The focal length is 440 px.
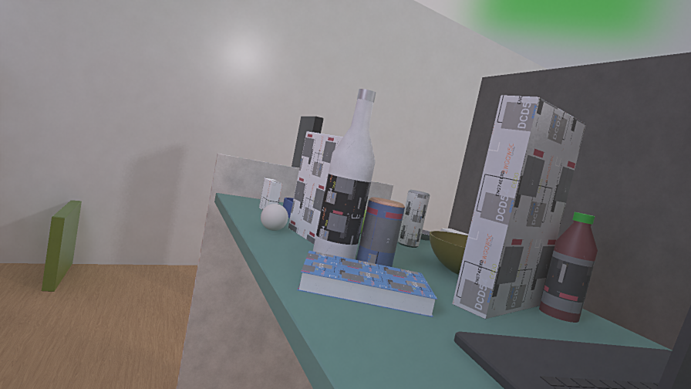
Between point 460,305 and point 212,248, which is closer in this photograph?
point 460,305

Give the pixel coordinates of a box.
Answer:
(270, 193)

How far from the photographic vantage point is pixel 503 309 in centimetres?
66.0

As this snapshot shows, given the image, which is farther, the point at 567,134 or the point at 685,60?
the point at 685,60

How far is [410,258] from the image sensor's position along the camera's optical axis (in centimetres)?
93.4

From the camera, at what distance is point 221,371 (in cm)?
142.0

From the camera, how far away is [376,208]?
760 mm

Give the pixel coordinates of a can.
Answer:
(380, 231)

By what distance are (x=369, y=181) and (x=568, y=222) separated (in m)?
0.691

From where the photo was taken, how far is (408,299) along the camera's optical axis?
1.932ft

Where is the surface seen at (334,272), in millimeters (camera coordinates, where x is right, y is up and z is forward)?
(-15, -108, 611)

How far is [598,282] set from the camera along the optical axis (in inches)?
41.78

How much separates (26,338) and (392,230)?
1915 millimetres

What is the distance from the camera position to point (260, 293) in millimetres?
1424

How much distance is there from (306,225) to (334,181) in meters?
0.203

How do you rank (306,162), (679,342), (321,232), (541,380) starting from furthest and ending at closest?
1. (306,162)
2. (321,232)
3. (541,380)
4. (679,342)

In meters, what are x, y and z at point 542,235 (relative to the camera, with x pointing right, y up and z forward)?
(0.314, -0.064, 0.703)

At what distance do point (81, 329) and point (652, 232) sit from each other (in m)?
2.259

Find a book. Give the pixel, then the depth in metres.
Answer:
[366,283], 0.591 metres

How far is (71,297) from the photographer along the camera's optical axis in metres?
2.355
